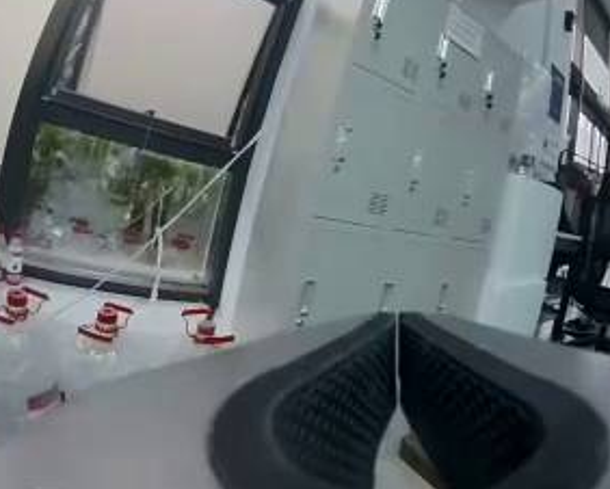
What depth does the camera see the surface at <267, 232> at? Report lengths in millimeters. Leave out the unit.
1136
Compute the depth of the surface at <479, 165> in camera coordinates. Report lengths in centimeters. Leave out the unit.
114.7
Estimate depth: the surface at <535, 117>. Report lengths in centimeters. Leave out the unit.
130.4
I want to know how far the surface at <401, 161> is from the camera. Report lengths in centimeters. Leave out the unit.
98.4
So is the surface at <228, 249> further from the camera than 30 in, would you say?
Yep
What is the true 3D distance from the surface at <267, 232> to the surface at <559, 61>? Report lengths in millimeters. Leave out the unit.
2825
